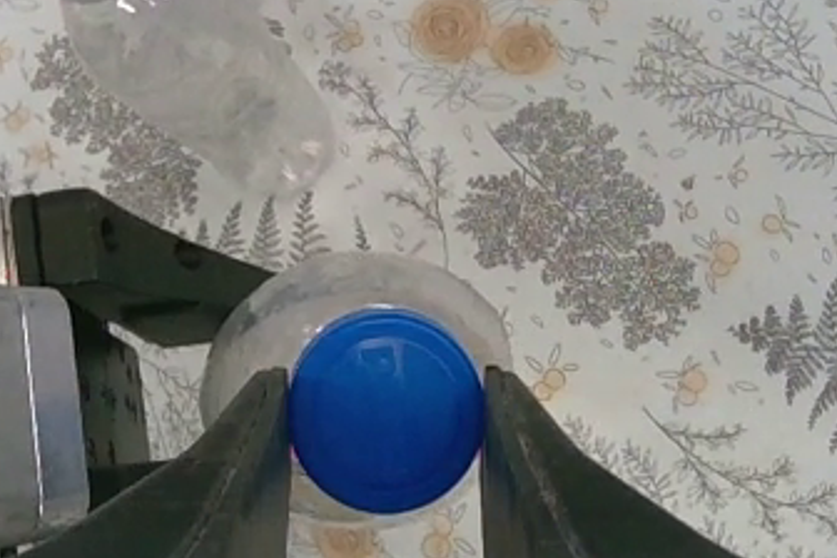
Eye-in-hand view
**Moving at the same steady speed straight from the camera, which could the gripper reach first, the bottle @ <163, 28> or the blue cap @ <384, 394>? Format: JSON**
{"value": "the blue cap"}

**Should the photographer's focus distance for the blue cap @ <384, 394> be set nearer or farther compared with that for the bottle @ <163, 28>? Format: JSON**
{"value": "nearer"}

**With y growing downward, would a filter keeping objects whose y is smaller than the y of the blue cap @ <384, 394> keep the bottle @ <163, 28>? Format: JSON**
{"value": "yes"}

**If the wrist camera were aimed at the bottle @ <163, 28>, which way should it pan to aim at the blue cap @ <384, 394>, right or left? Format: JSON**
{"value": "right"}

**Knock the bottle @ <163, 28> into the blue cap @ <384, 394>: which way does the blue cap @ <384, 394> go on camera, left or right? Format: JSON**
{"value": "right"}

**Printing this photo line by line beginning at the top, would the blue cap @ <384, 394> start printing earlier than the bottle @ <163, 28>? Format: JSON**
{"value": "no"}

